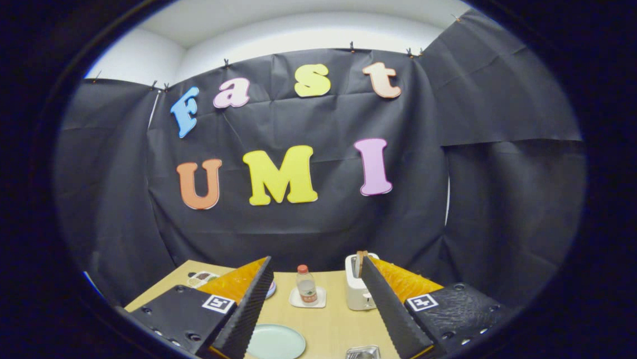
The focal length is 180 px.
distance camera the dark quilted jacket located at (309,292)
This image doesn't seem to have a dark quilted jacket in it.

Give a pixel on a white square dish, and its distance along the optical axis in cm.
(319,301), 50.7 centimeters

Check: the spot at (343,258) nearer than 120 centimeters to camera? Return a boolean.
true

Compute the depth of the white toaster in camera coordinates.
40.9 centimeters

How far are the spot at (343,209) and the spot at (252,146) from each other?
55.6 centimeters

